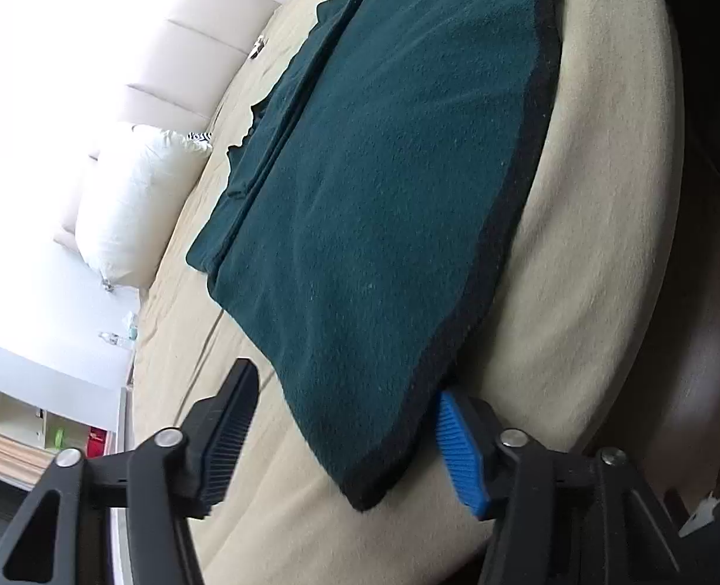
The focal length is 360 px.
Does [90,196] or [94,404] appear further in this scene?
[94,404]

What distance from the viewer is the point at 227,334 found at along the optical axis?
0.394 metres

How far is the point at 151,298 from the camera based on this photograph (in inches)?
42.38

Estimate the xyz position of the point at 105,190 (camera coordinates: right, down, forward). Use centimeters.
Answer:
(-99.3, -38.9, 112.3)

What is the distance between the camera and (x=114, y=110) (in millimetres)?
1468

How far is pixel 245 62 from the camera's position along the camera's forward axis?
1.634 m

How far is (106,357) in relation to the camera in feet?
5.471

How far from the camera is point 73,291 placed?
1.623 m

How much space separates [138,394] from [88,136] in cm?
163.3

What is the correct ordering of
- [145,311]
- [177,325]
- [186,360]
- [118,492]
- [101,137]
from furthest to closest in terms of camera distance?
[101,137]
[145,311]
[177,325]
[186,360]
[118,492]

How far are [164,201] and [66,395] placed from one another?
4.461 feet

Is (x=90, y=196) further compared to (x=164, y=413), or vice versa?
(x=90, y=196)

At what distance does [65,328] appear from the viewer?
162.7 centimetres

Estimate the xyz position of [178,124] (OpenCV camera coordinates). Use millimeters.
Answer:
(-985, -911, 1645)

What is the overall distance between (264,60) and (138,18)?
4.035 ft

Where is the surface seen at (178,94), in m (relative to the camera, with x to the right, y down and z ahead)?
(-0.991, -1.086, 1.600)

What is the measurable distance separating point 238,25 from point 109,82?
2.745 feet

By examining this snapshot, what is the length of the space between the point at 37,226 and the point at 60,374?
0.869 m

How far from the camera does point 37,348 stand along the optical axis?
4.626 ft

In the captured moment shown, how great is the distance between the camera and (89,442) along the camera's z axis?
1.651 m

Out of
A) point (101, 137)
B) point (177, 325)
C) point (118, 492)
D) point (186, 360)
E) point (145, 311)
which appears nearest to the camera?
point (118, 492)

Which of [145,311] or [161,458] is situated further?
[145,311]

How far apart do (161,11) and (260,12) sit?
628 mm
